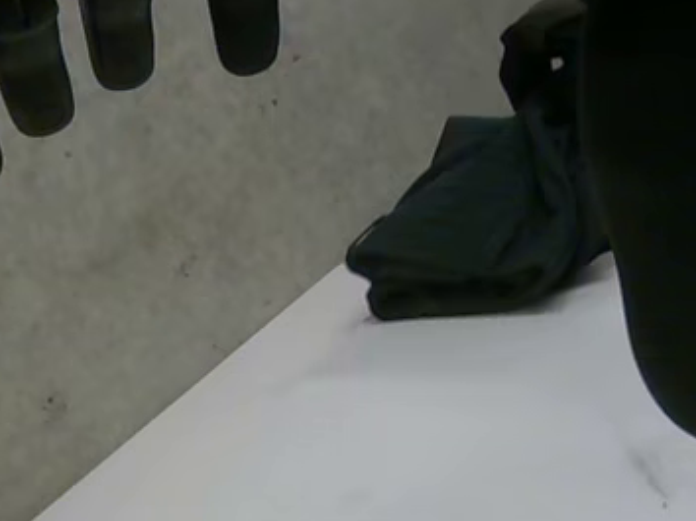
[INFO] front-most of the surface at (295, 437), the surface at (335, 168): surface at (295, 437)
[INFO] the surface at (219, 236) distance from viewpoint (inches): 33.4
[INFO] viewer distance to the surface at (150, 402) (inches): 29.5
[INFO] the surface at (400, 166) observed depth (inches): 43.3
